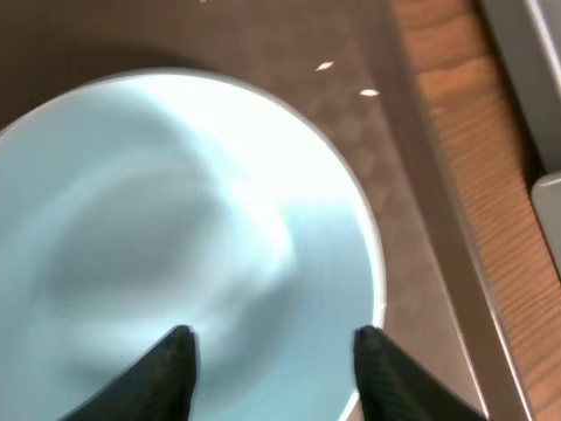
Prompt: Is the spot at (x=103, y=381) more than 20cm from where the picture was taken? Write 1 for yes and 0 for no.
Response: 0

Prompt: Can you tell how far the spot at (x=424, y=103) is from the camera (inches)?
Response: 7.8in

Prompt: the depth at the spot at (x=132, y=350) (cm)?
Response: 13.1cm

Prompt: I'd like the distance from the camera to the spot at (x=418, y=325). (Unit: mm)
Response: 186mm

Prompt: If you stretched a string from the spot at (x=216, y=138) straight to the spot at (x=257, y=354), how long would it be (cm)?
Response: 8.1cm

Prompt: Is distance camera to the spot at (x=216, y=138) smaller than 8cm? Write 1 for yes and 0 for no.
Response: 0

